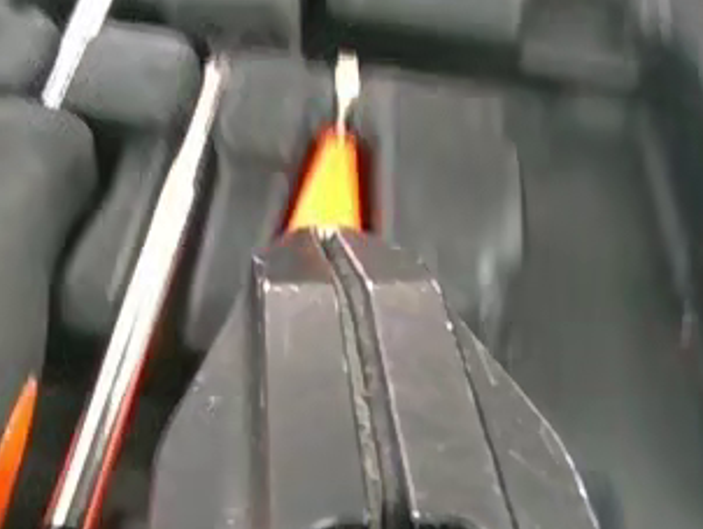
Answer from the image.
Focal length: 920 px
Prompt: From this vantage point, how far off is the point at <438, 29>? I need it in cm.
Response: 16.0 centimetres, roughly.

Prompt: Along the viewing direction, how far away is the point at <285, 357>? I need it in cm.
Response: Its depth is about 7.1 centimetres.

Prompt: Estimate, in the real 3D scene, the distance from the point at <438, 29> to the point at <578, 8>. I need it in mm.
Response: Roughly 28 millimetres.

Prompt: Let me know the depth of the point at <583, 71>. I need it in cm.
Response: Close to 16.3 centimetres.

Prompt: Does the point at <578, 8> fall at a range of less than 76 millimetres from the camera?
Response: no

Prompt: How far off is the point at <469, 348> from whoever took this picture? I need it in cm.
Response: It's about 7.6 centimetres away.

